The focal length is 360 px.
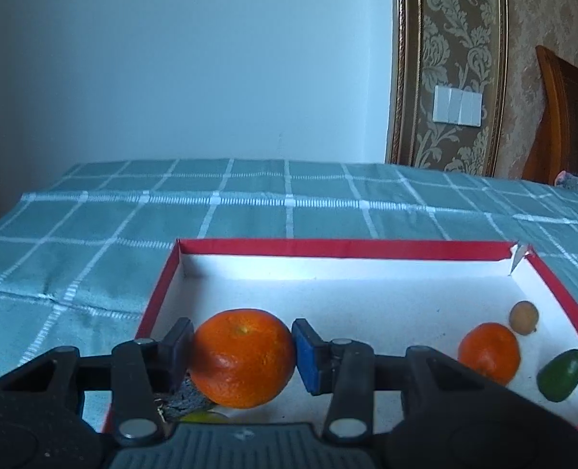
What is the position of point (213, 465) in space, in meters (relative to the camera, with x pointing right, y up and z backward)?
(-0.011, -0.038, -0.049)

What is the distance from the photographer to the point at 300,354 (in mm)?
126

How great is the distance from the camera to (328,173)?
1.759ft

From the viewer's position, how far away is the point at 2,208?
0.651 m

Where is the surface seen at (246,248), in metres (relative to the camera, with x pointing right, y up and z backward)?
(-0.033, -0.011, -0.281)

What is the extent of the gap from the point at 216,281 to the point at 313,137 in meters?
0.613

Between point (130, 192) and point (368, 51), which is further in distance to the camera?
point (368, 51)

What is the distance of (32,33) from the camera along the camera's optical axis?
1.704 ft

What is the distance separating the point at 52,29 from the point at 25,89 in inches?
5.67

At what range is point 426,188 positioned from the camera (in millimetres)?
513

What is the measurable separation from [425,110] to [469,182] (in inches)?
12.00

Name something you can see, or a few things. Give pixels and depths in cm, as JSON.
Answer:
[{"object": "red box", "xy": [350, 249], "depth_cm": 28.8}]

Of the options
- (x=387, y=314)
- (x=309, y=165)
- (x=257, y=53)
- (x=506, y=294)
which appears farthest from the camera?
(x=257, y=53)

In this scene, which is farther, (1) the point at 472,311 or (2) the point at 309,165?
(2) the point at 309,165

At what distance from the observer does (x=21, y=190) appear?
65.4cm

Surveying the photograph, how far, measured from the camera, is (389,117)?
2.512ft

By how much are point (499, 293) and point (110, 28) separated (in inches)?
30.84

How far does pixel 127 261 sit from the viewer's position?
0.302 meters
